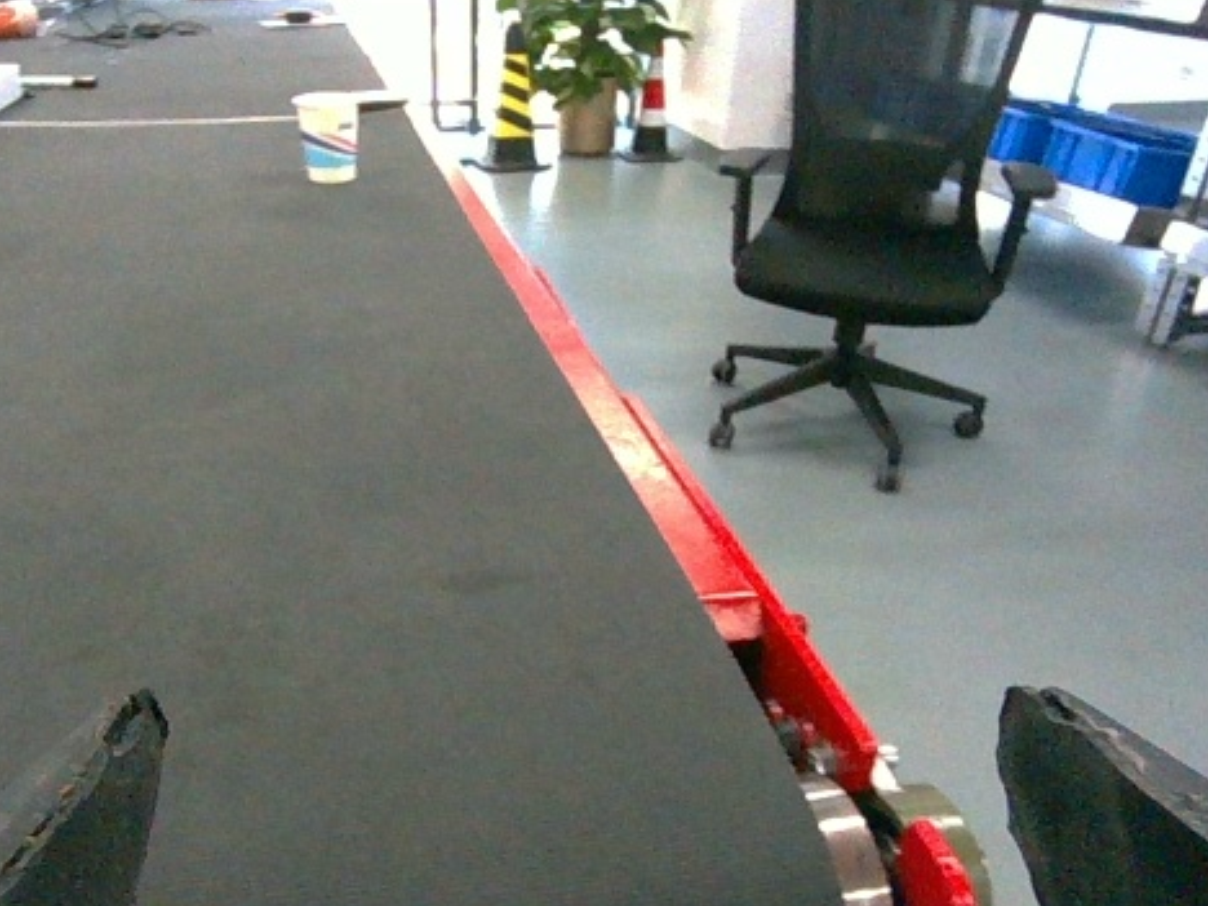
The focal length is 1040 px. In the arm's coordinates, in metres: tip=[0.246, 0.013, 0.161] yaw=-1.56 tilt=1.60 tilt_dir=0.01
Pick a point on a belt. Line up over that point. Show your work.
Belt: pixel (282, 582)
Where the gripper would land: below the image
Offset right in the image ≈ -0.107 m
Offset up in the image ≈ 0.341 m
Image right, in the arm's axes = (cos(yaw), sin(yaw)) = (cos(-1.56), sin(-1.56)) = (0.011, -1.000)
Image up, in the arm's axes = (-sin(yaw), cos(yaw)) = (1.000, 0.011)
Move = offset right × image right + offset up × image up = -0.107 × (0.011, -1.000) + 0.341 × (1.000, 0.011) = (0.340, 0.111) m
Target = tip + move = (0.246, 0.013) + (0.340, 0.111) = (0.586, 0.124) m
Length of the move = √(0.340² + 0.111²) = 0.358 m
Lined up already (within 0.02 m)? 0.358 ≥ 0.02, so no
